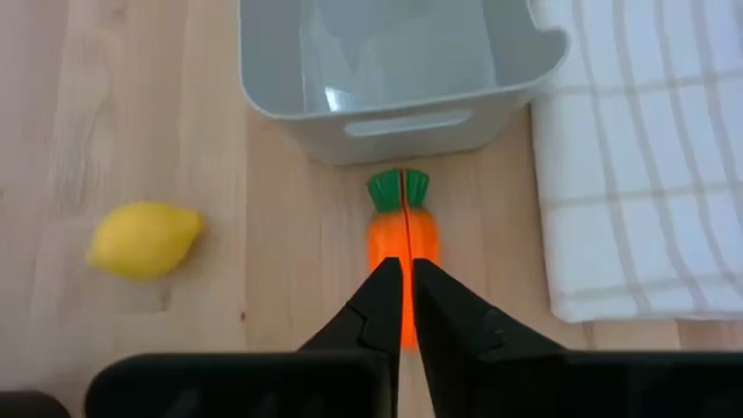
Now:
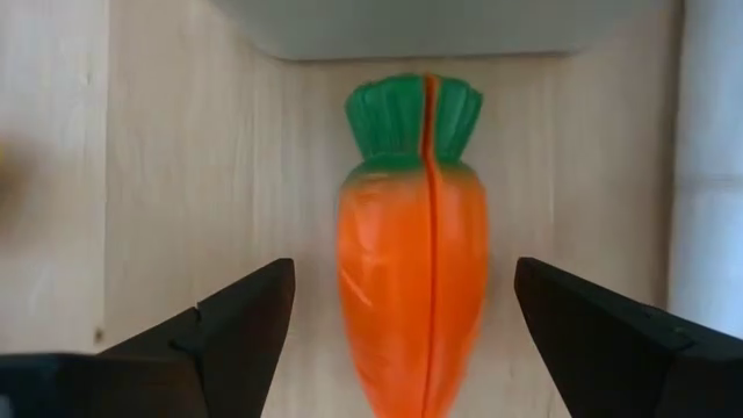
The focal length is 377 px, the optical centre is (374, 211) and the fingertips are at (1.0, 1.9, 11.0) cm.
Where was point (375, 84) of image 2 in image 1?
[379, 175]
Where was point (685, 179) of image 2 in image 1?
[542, 204]
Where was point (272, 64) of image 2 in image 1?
[327, 168]
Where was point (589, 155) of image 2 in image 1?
[495, 198]
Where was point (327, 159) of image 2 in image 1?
[359, 212]
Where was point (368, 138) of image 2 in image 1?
[378, 200]
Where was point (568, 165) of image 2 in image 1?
[484, 205]
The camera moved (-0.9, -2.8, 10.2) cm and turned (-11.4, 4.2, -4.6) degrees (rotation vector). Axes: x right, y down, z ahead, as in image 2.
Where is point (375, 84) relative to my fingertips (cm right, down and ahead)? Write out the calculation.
Same point in image 1: (379, 175)
Lens distortion: small
With the camera's turn undone = (379, 175) rotated by (11.4, -4.2, 4.6) degrees = (357, 96)
Shift in x = 357 − 375 = -18 px
Pixels from centre = 357 − 374 = -17 px
Depth = (focal length × move right − pixels from centre × move ahead) ÷ shift = (377 × (-0.9) − (-17) × 10.2) ÷ (-18) = (-339.3 − (-173.4)) ÷ (-18) = -165.9 ÷ (-18) = 9.2 cm
Right of the camera = (x − centre x) × depth ÷ focal length = (375 − 374) × 9.2 ÷ 377 = 0.0 cm
Down from the camera = (y − centre y) × depth ÷ focal length = (84 − 211) × 9.2 ÷ 377 = -3.1 cm
From the fingertips = (right, down, depth) − fingertips = (0.0, -3.1, 9.2) − (1.0, 1.9, 11.0) = (-1.0, -5.0, -1.8) cm
Would the fingertips close on that exact spot? no
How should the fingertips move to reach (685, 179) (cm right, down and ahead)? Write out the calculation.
Same point in image 1: (542, 204)
Lens distortion: small
With the camera's turn undone = (542, 204) rotated by (11.4, -4.2, 4.6) degrees = (516, 142)
Shift in x = 516 − 685 = -169 px
Pixels from centre = 516 − 374 = 142 px
Depth = (focal length × move right − pixels from centre × move ahead) ÷ shift = (377 × (-0.9) − 142 × 10.2) ÷ (-169) = (-339.3 − 1448.4) ÷ (-169) = -1787.7 ÷ (-169) = 10.6 cm
Right of the camera ≈ 8.9 cm
Down from the camera ≈ -0.9 cm
From the fingertips = (right, down, depth) − fingertips = (8.9, -0.9, 10.6) − (1.0, 1.9, 11.0) = (7.9, -2.8, -0.4) cm
Would the fingertips close on that exact spot? no
